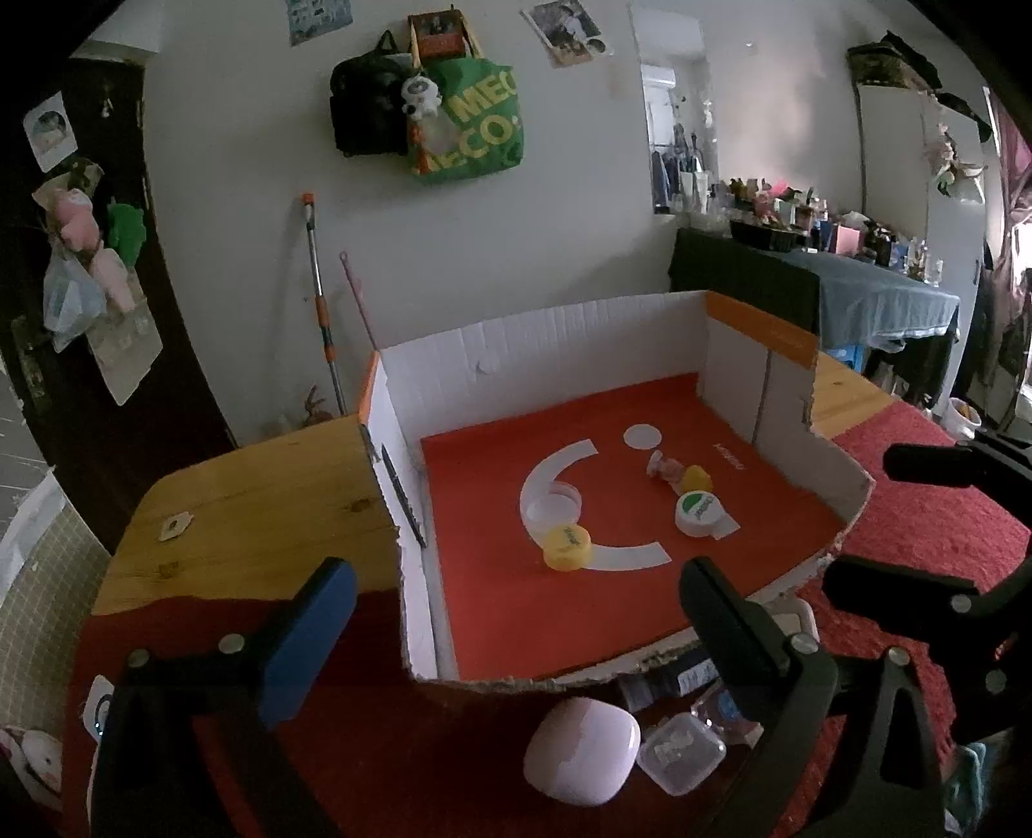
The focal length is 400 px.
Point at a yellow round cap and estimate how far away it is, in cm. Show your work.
Position in the image: (568, 547)
Endpoints: (542, 555), (590, 540)
Size in pixels = √((590 - 542)² + (555 - 540)²) = 50 px
Physical size ≈ 3.0 cm
Depth = focal length × physical size / size in pixels = 400 × 3.0 / 50 = 24.0 cm
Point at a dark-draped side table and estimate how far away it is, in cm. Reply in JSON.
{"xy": [742, 276], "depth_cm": 91.6}
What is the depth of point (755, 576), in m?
0.20
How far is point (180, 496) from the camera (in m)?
0.35
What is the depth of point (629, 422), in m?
0.34
